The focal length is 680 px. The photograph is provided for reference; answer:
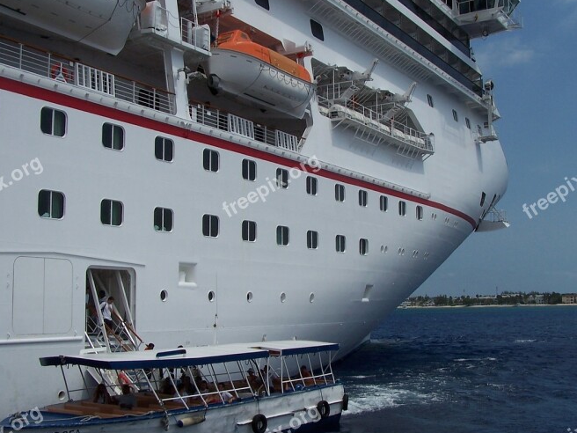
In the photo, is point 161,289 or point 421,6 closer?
point 161,289

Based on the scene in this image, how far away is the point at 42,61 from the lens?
13759 mm

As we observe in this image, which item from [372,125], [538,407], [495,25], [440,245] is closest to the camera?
[538,407]

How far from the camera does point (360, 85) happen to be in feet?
71.1

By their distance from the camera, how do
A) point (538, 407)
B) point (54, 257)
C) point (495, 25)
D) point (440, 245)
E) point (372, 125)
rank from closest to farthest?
point (54, 257) < point (538, 407) < point (372, 125) < point (440, 245) < point (495, 25)

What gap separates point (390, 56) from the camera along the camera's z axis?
2363cm

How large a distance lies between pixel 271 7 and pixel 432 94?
9.47 meters

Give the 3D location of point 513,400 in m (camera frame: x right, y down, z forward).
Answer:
(6.17, 5.06, 18.60)

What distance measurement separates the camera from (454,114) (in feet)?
90.8

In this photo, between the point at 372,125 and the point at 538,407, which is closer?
the point at 538,407

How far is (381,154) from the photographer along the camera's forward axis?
2207 centimetres

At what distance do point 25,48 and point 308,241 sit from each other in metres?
8.30

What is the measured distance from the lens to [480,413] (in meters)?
16.6

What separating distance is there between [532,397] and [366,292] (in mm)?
5569

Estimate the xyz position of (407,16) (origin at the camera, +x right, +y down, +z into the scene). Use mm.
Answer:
(4404, -7392, 25090)

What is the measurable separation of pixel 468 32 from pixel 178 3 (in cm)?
1835

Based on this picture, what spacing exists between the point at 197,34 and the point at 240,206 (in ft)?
13.5

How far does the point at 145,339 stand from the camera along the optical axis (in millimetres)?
13464

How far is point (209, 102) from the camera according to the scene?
704 inches

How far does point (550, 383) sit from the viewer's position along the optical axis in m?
22.2

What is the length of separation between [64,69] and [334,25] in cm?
1016

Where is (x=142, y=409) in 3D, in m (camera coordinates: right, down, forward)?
(-2.45, 3.23, 11.40)
